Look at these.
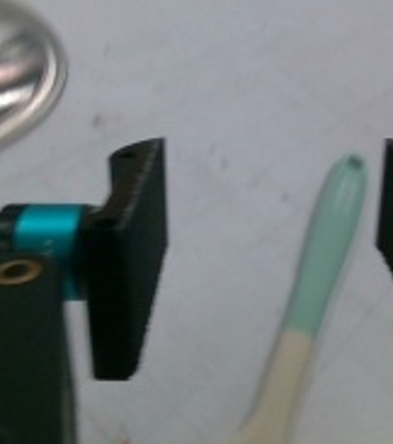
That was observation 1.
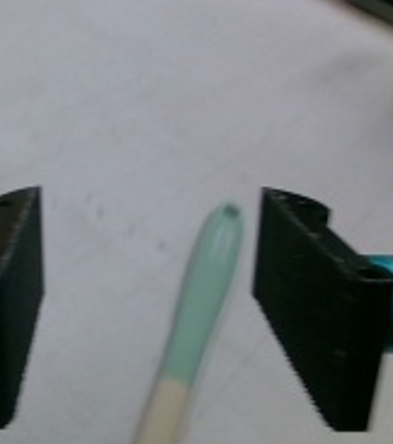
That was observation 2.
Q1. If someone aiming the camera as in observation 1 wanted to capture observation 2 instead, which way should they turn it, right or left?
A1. right

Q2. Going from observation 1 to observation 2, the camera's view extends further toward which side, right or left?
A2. right

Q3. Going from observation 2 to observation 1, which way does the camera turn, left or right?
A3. left

